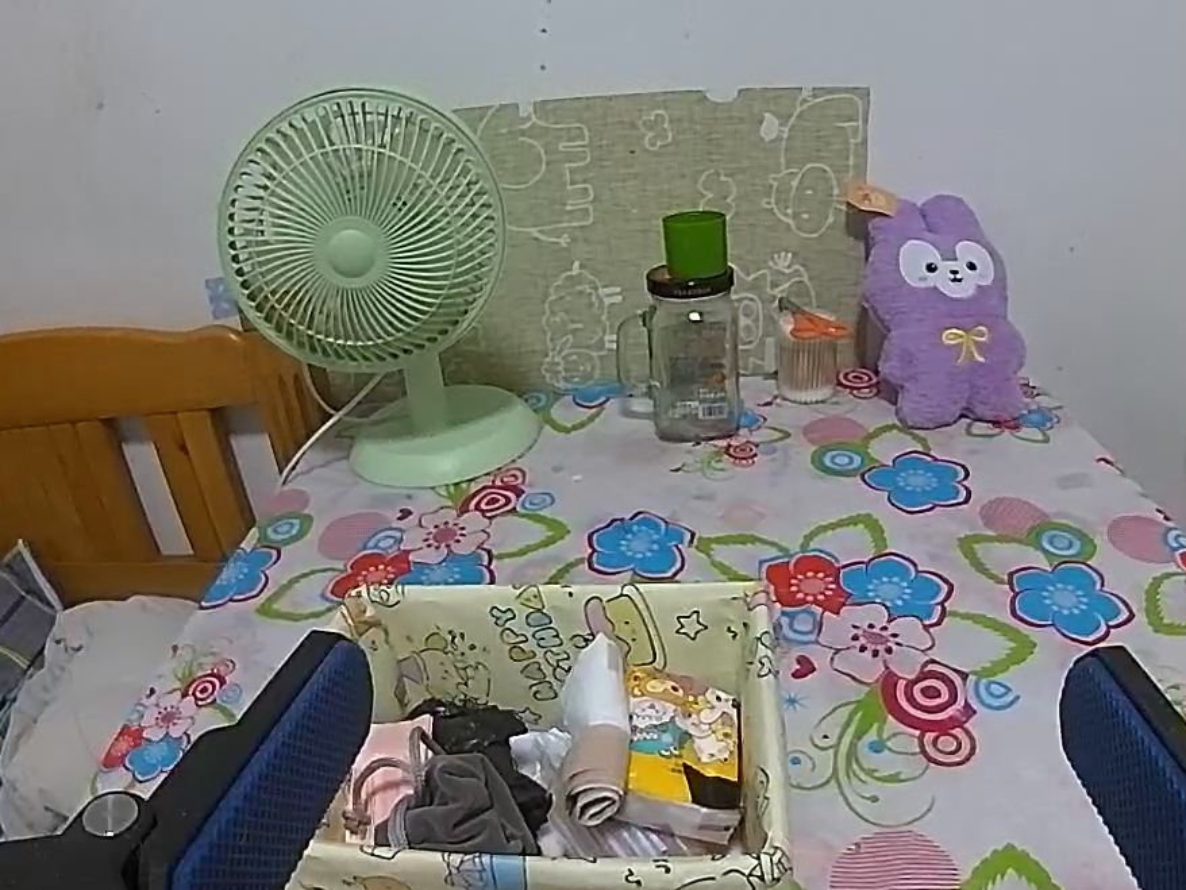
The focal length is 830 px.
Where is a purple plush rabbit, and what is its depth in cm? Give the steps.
Position in the image: (943, 313)
Opposite edges: (874, 326), (1008, 307)
Size in pixels = sqrt((1008 - 874)^2 + (326 - 307)^2) = 135 px
Physical size: about 12.3 cm
Depth = focal length * physical size / size in pixels = 830 * 12.3 / 135 = 75.6 cm
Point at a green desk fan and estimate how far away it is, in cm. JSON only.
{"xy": [380, 284], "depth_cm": 54.3}
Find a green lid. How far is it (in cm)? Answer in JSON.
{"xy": [696, 245], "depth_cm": 64.9}
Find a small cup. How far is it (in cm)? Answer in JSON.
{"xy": [808, 361], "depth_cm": 75.0}
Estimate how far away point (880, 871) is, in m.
0.32
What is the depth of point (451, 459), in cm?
66.5
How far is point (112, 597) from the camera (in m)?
0.85
